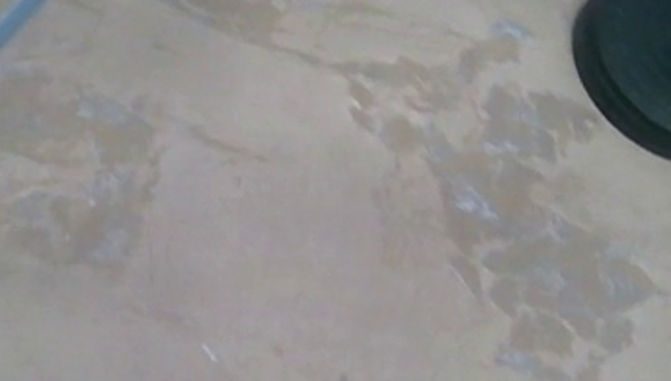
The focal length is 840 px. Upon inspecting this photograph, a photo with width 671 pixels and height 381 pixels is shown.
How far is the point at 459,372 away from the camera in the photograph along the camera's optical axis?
34.2cm

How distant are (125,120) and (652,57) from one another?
0.26 meters

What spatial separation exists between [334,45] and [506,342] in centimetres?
15.4

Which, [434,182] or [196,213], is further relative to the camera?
[434,182]

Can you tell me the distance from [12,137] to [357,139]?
0.15 meters

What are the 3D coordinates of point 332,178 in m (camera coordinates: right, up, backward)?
(-0.002, 0.004, -0.366)

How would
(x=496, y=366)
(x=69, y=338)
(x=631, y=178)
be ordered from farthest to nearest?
(x=631, y=178), (x=496, y=366), (x=69, y=338)

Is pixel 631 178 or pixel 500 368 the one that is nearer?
pixel 500 368

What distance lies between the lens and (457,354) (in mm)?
346

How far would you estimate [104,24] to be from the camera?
0.36 m

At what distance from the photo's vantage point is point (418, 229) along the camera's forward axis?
0.37 metres

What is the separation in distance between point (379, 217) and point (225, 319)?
0.274 feet

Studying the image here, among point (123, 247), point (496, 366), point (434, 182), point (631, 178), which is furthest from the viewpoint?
point (631, 178)

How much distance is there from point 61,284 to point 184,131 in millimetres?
85

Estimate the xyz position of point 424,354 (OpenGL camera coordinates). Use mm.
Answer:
(35, -66, -341)

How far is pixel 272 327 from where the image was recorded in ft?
1.07

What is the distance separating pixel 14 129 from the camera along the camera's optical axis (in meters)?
0.33

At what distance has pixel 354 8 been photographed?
41.3cm

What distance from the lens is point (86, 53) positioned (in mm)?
356

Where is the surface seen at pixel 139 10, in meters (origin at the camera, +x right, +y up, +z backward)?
(-0.087, 0.078, -0.375)

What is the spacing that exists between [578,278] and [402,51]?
0.13 metres

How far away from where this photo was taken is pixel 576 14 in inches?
18.04
